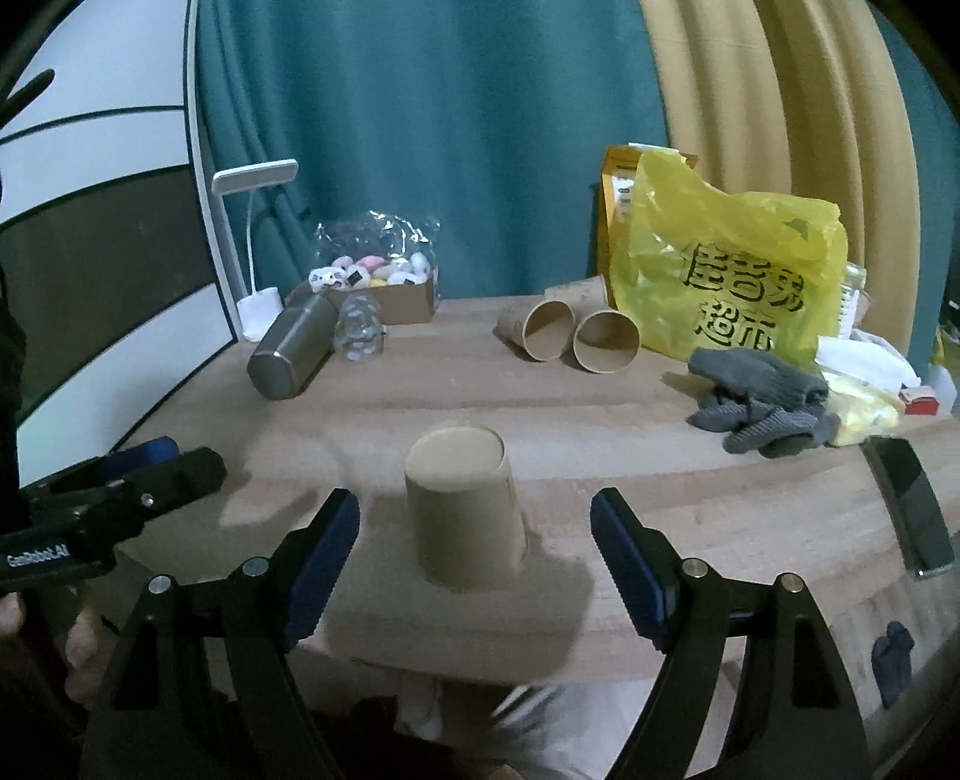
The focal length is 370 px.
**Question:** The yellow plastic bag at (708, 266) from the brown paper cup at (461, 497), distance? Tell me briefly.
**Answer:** Estimated: 39.4 cm.

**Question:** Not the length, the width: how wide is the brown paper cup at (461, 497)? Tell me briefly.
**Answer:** About 5.5 cm.

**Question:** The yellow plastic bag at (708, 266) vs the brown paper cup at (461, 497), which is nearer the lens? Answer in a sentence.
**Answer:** The brown paper cup is the nearer one.

